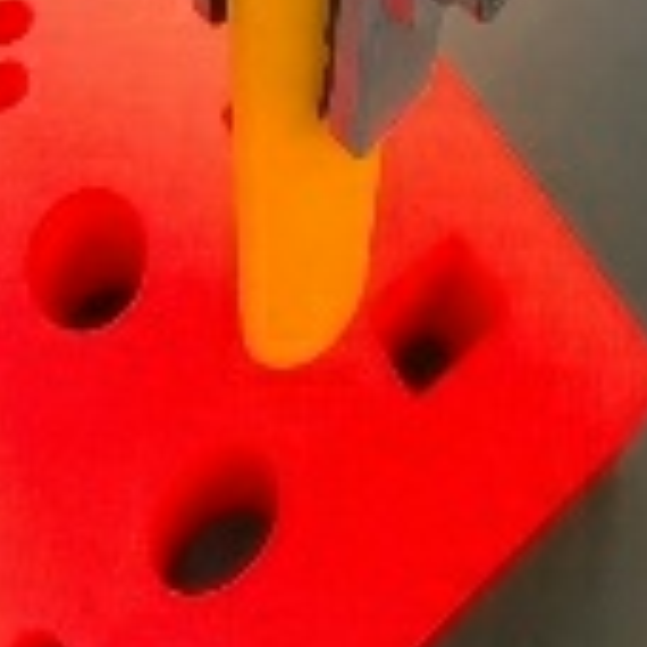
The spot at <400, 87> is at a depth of 134 mm.
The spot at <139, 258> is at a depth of 274 mm.
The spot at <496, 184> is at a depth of 271 mm.
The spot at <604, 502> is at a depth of 293 mm.
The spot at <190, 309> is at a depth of 251 mm.
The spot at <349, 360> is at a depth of 249 mm.
